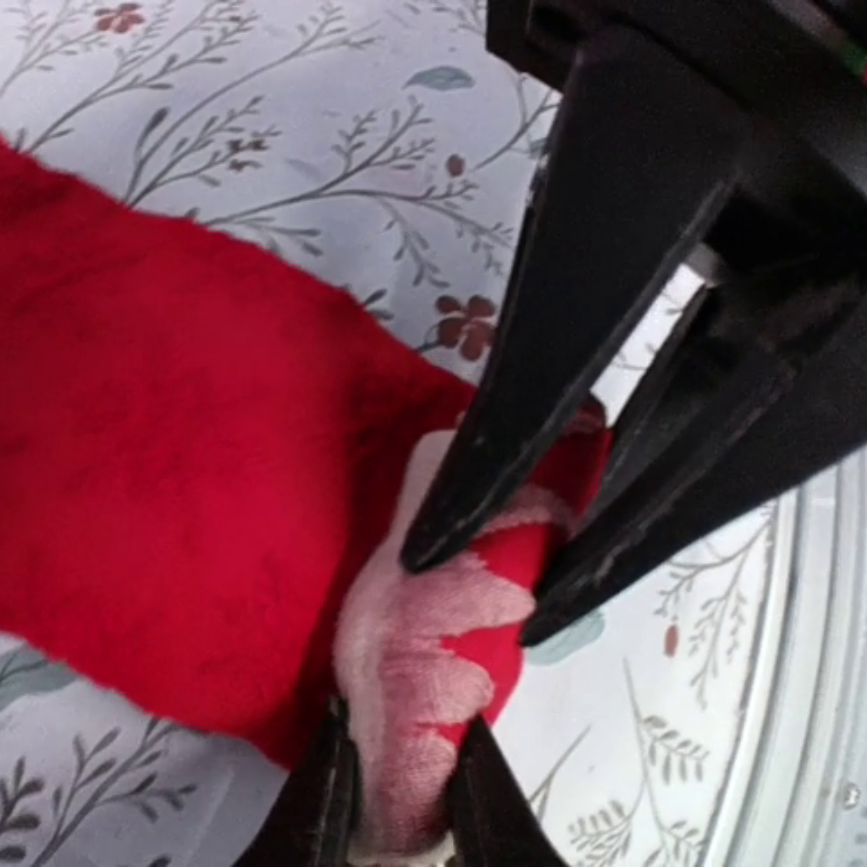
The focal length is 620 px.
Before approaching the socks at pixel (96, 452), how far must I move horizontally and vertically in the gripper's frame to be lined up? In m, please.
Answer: 0.048 left / 0.044 up
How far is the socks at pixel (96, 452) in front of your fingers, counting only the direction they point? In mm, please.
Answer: 17
